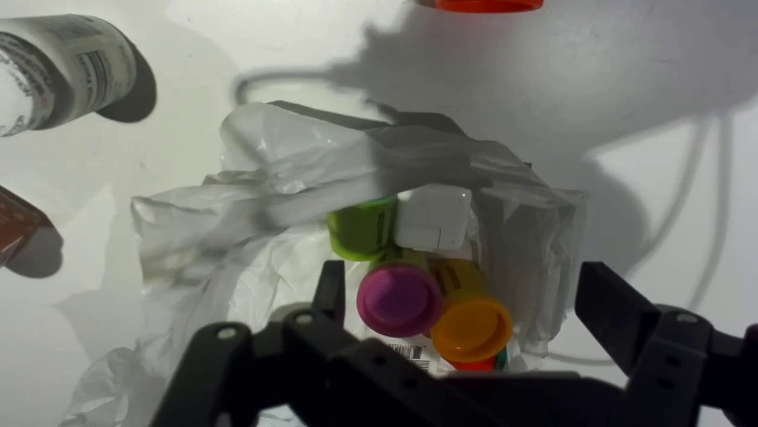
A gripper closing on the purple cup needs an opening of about 50 mm.
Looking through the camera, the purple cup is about 259 mm away.
